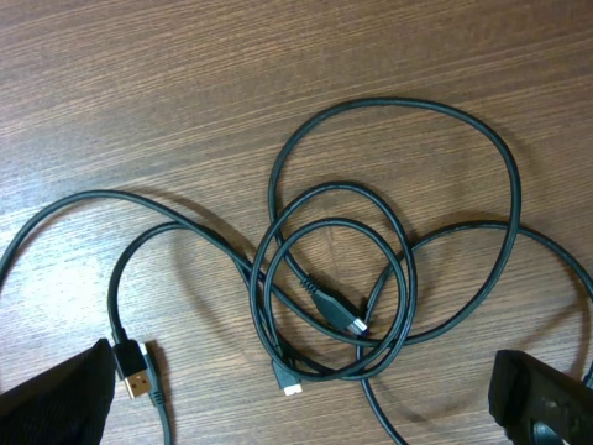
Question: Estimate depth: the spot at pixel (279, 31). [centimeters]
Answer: roughly 27.8cm

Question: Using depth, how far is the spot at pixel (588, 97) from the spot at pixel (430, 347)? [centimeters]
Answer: roughly 19.9cm

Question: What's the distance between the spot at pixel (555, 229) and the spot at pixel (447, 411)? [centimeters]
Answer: roughly 14.2cm

